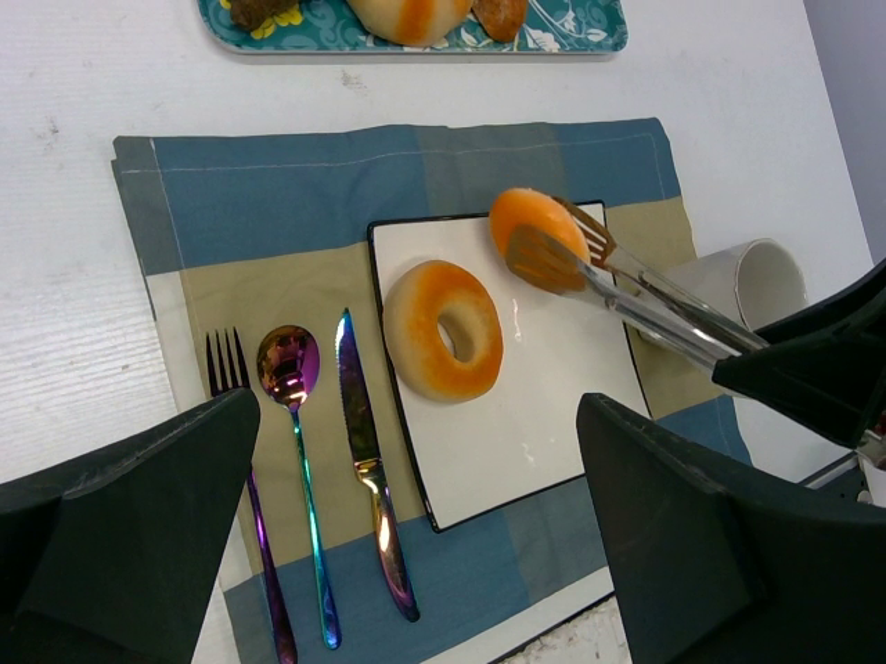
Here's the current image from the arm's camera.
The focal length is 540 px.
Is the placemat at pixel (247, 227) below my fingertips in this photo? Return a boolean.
False.
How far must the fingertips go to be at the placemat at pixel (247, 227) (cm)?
The placemat at pixel (247, 227) lies roughly 24.9 centimeters from the fingertips.
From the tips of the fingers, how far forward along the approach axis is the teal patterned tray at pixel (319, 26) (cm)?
In the pointing direction, the distance still to close between the jaws and the teal patterned tray at pixel (319, 26) is 33.7 centimeters.
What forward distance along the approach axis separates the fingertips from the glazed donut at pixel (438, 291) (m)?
The remaining forward travel before the fingers are even with the glazed donut at pixel (438, 291) is 0.166 meters.
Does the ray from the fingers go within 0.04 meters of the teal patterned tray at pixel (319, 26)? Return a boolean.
False
